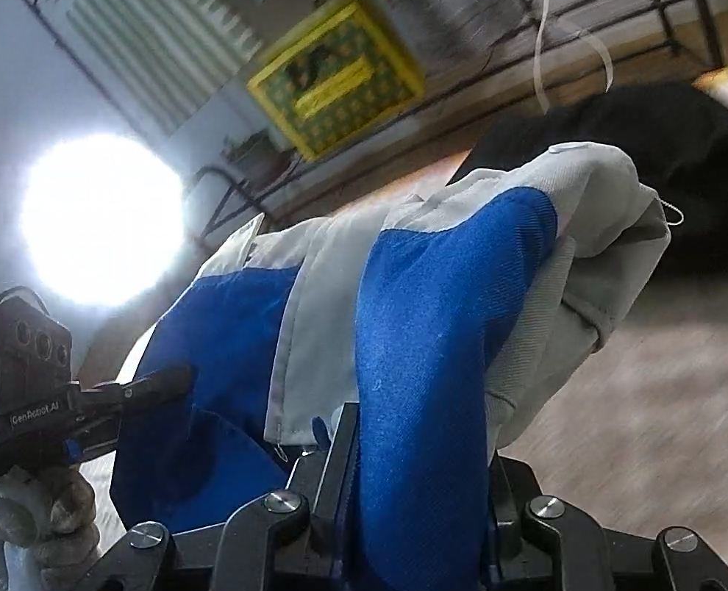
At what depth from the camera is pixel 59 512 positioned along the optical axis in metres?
0.206

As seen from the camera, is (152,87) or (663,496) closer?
(663,496)

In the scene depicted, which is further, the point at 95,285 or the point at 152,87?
the point at 152,87

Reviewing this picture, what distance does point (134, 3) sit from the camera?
86.7 cm

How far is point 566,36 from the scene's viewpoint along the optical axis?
789mm

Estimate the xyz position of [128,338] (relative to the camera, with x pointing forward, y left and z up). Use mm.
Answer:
(2056, 1197, -212)

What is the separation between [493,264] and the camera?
3.82 inches

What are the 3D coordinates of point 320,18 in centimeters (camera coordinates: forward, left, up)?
(90.3, 11.5, 64.2)

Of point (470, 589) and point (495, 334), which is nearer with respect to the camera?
point (470, 589)

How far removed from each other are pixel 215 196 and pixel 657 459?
1443mm

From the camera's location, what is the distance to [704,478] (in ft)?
0.486

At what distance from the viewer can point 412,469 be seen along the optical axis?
80 mm

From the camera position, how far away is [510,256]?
9.7 centimetres

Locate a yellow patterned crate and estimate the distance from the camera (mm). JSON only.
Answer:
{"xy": [337, 76], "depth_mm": 913}

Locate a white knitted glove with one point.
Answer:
(36, 517)

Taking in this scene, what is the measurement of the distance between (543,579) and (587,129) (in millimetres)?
329

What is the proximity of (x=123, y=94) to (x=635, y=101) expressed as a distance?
1.299 meters

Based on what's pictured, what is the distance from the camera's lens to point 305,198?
1.500m

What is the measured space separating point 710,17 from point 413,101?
69.0cm

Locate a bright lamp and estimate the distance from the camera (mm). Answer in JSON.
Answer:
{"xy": [102, 220], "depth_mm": 809}

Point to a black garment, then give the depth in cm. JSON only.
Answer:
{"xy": [661, 157], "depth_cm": 23.9}
